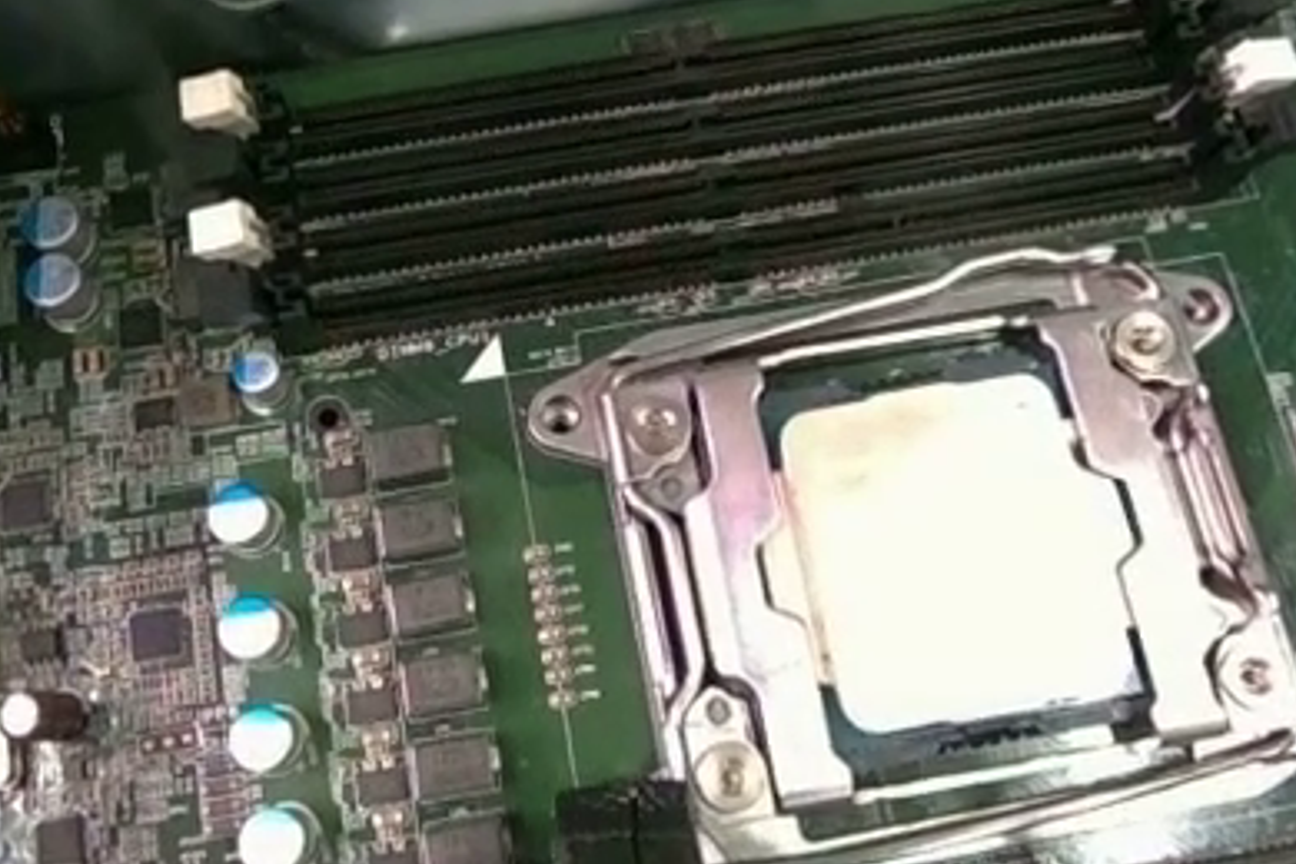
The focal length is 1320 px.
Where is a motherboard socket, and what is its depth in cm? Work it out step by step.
Position in the image: (945, 520)
Endpoints: (638, 635), (1244, 499)
Size in pixels = sqrt((1244 - 638)**2 + (635 - 499)**2) = 621 px
True size ~ 8.4 cm
Depth = focal length * true size / size in pixels = 1320 * 8.4 / 621 = 17.9 cm
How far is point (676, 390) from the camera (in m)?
0.18
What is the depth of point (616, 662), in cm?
17.5
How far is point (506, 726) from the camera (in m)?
0.17
